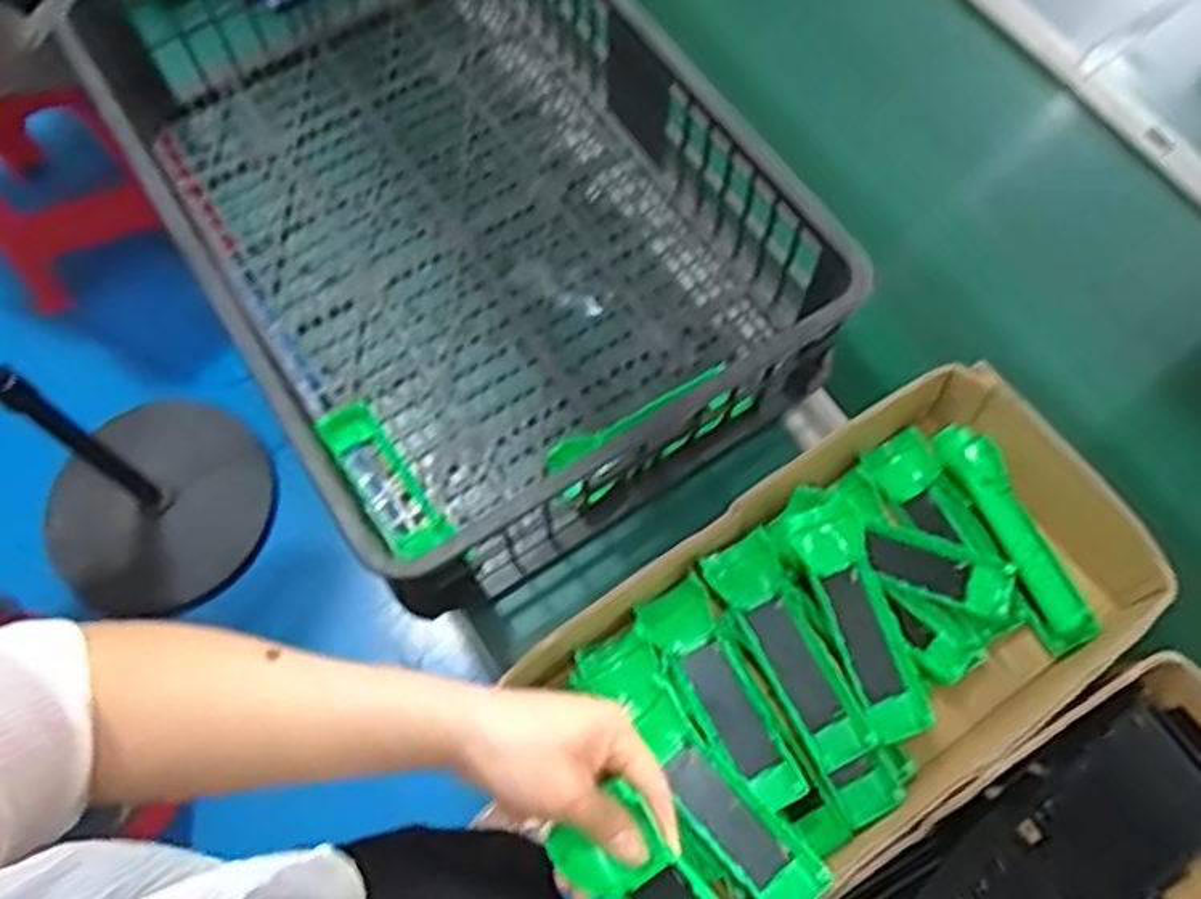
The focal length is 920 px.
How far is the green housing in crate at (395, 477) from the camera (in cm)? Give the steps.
Edges: (336, 408), (431, 550)
True span ≈ 13.4 cm
Span in the image = √((431 − 336)² + (550 − 408)²) = 171 px
Distance from the camera = focal length × true span / span in the image = 920 × 13.4 / 171 = 72.1 cm
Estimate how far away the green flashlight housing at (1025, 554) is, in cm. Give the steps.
Edges: (952, 424), (1079, 645)
True span ≈ 18.7 cm
Span in the image = √((1079 − 952)² + (645 − 424)²) = 255 px
Distance from the camera = focal length × true span / span in the image = 920 × 18.7 / 255 = 67.5 cm
